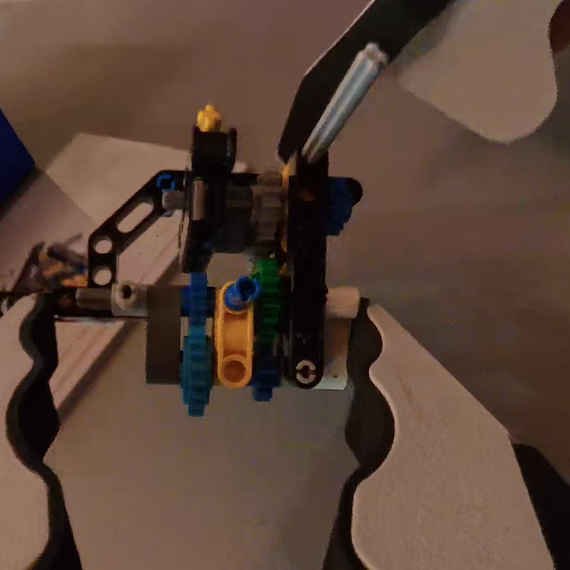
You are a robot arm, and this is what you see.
Query: I'd like to know the distance between the point at (382, 475) and the grey table at pixel (537, 303). Report lengths in m. Round it. Leave out the unit.
Result: 0.12
Query: how far away is the point at (170, 79) from the point at (454, 312)
Report lengths in m. Round it. Leave out the unit.
Result: 0.23
Query: Which is closest to the camera between the point at (277, 546) and the grey table at pixel (537, 303)?
Result: point at (277, 546)
Query: From the camera's point of view, which is nearer: the point at (454, 312) or the point at (382, 475)?
Result: point at (382, 475)
Query: Any idea how far the point at (277, 546) is from the point at (530, 58), in m? Round it. Leave out the unit.
Result: 0.16
